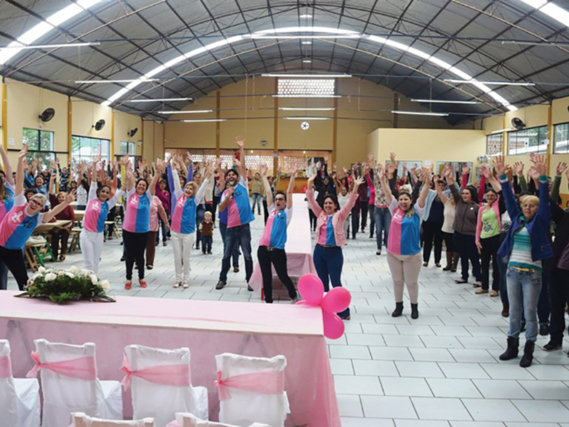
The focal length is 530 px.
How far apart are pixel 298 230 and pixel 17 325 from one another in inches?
223

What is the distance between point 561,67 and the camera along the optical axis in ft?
53.7

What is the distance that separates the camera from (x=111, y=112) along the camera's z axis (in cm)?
2421

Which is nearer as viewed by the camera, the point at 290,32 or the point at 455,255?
the point at 455,255

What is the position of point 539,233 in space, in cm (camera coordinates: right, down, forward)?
(220, 17, 466)

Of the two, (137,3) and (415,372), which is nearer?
(415,372)

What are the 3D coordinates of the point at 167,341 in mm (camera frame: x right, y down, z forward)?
(-717, 785, 3261)

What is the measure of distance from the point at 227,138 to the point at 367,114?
26.6 ft

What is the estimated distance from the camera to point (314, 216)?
14.8 metres

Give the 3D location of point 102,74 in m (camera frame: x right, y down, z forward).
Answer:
(-6.69, -5.11, 19.44)

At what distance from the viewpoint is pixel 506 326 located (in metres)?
6.04

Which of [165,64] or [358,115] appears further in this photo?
[358,115]

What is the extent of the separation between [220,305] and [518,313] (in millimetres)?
2749

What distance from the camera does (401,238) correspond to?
5.94 m

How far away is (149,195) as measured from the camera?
7328 millimetres

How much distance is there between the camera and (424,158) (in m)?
25.4

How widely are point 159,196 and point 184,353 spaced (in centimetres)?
770

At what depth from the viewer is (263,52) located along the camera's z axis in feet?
82.2

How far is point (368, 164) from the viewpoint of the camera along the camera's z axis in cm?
1209

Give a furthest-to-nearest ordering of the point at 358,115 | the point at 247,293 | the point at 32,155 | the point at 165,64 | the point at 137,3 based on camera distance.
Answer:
the point at 358,115 → the point at 165,64 → the point at 32,155 → the point at 137,3 → the point at 247,293

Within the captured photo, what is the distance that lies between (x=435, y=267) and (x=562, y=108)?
12242 mm

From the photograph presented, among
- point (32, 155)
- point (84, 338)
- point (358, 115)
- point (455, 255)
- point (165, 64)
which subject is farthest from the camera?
point (358, 115)

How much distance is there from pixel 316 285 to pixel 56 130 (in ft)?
59.7
